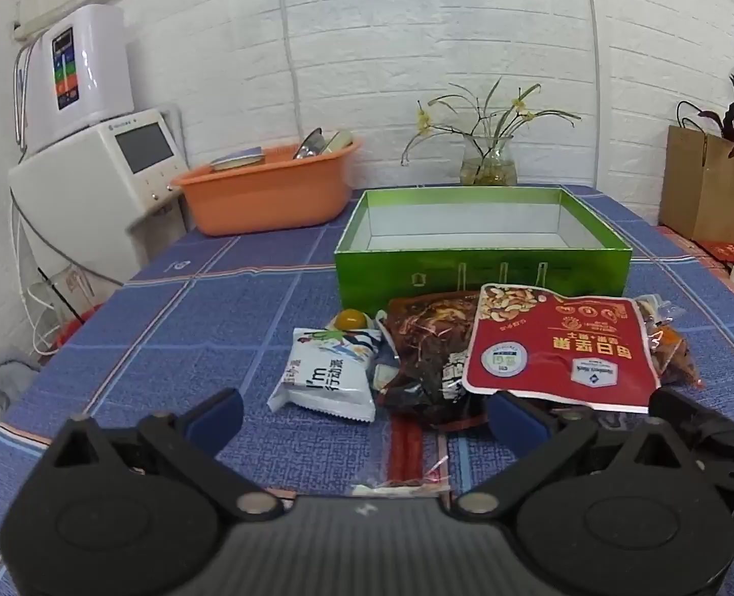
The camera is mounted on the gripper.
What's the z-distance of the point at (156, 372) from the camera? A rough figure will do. about 307 millimetres
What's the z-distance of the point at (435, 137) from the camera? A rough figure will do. about 721 millimetres
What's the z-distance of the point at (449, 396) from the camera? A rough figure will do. about 214 millimetres
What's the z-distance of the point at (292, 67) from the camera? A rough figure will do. about 668 millimetres
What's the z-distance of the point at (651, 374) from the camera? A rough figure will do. about 182 millimetres
